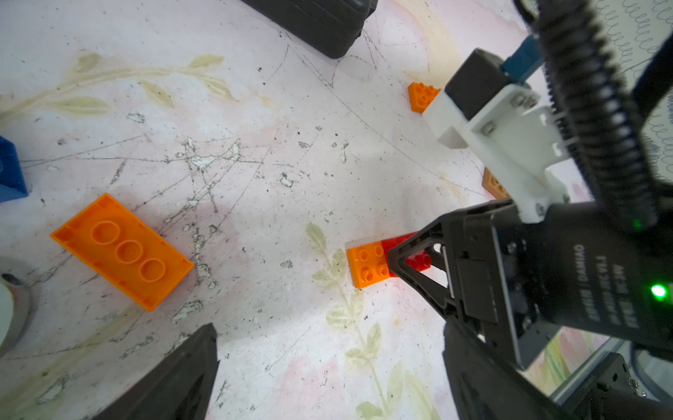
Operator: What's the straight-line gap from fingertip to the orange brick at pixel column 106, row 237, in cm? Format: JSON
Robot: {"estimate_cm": 13.8}
